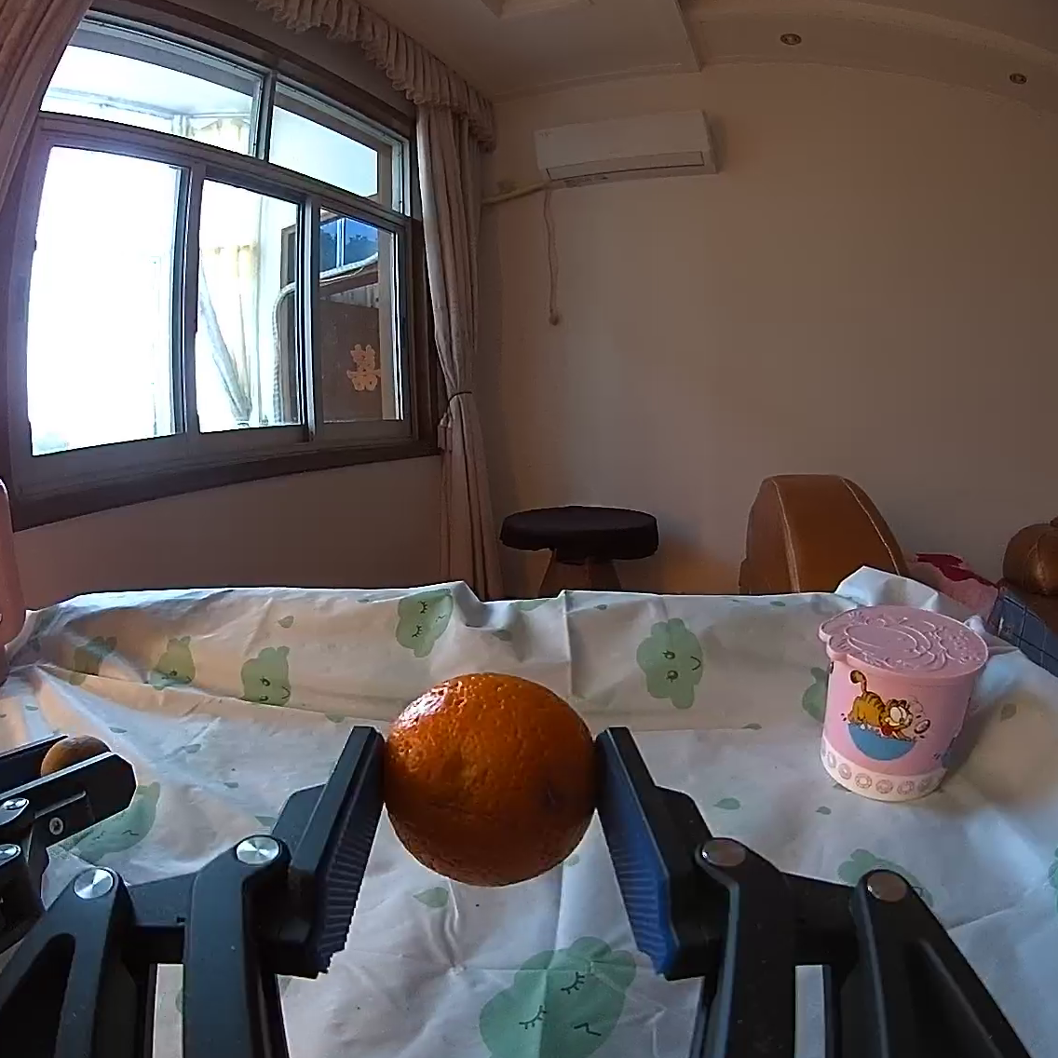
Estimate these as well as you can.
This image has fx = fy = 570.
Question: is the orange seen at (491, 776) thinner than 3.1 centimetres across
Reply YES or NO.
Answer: NO

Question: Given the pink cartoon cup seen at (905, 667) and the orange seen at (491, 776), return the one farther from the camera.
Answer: the pink cartoon cup

